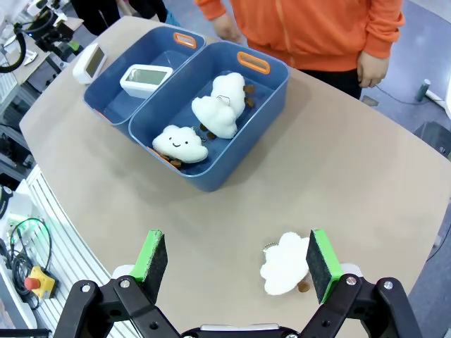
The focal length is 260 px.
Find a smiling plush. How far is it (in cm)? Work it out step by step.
Location: (180, 144)
Opposite edges: (159, 134), (208, 153)
Size in pixels = sqrt((208 - 159)**2 + (153 - 134)**2) = 53 px
Real size ~ 10.0 cm
Distance = focal length * real size / size in pixels = 260 * 10.0 / 53 = 49.1 cm
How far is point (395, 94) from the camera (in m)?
1.435
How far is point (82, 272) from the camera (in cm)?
60.4
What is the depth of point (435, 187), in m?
0.379
